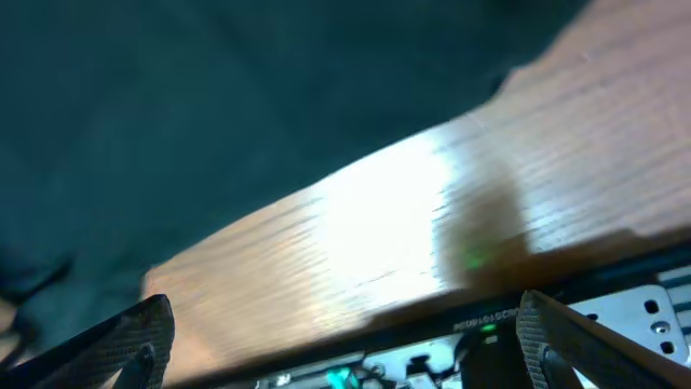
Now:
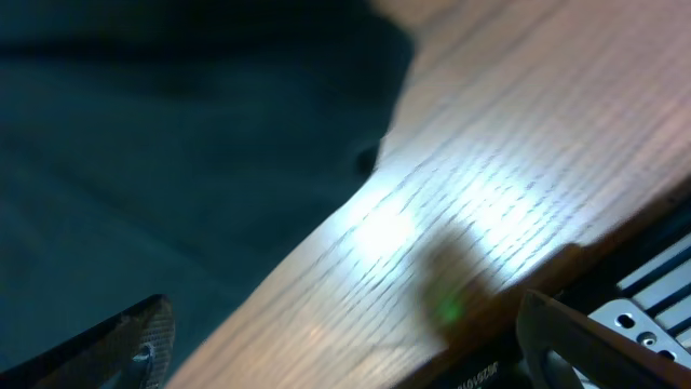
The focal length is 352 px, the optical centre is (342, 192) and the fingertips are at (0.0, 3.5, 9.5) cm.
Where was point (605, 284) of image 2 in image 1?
[645, 272]
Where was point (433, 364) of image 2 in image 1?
[448, 298]
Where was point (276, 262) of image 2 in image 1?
[354, 159]
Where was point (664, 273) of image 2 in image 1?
out of view
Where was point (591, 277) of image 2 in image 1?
[632, 263]
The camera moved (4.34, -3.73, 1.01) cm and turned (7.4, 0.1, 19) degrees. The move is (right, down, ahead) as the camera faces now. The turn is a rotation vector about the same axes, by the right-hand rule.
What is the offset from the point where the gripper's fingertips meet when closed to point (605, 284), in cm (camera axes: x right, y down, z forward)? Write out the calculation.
Same point in image 1: (645, 272)
Lens distortion: small
With the camera's turn undone = (645, 272) rotated by (-7.4, -0.1, -19) degrees = (667, 214)
Disparity in y = 214 - 284 = -70 px
Pixels from centre = 214 - 192 = 22 px
Depth = (focal length * move down - pixels from centre * move ahead) / disparity = (352 * (-3.73) - 22 * 1.01) / (-70) = (-1312.96 - 22.22) / (-70) = -1335.18 / (-70) = 19.1 cm
Right of the camera ~ 14.5 cm
Down from the camera ~ 5.0 cm
Offset = (right, down, depth) - fingertips = (14.5, 5.0, 19.1) - (0.0, 3.5, 9.5) = (14.5, 1.5, 9.6) cm
Between the fingers? no
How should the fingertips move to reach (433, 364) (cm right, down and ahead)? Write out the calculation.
Same point in image 1: (448, 298)
Lens distortion: small
With the camera's turn undone = (448, 298) rotated by (-7.4, -0.1, -19) degrees = (489, 306)
Disparity in y = 306 - 364 = -58 px
Pixels from centre = 306 - 192 = 114 px
Depth = (focal length * move down - pixels from centre * move ahead) / disparity = (352 * (-3.73) - 114 * 1.01) / (-58) = (-1312.96 - 115.14) / (-58) = -1428.1 / (-58) = 24.6 cm
Right of the camera = (x - centre x) * depth / focal length = (433 - 342) * 24.6 / 352 = 6.4 cm
Down from the camera = (y - centre y) * depth / focal length = (364 - 192) * 24.6 / 352 = 12.0 cm
Offset = (right, down, depth) - fingertips = (6.4, 12.0, 24.6) - (0.0, 3.5, 9.5) = (6.4, 8.5, 15.1) cm
Between the fingers? no
